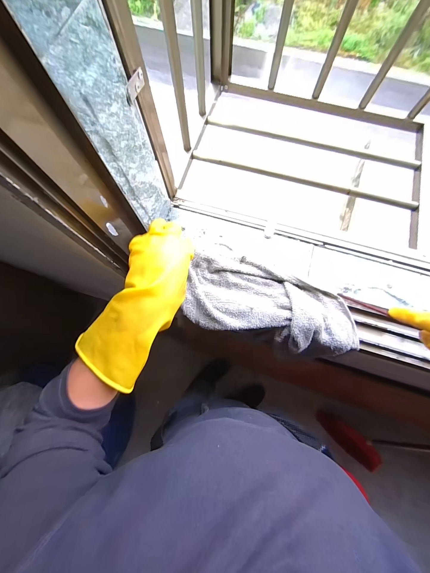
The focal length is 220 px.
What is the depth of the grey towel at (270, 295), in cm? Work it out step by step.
Edge pixels: (187, 281), (357, 330)
Physical size ≈ 30.0 cm
Apparent size = √((357 − 187)² + (330 − 281)²) = 177 px
Depth = focal length × physical size / apparent size = 220 × 30.0 / 177 = 37.3 cm
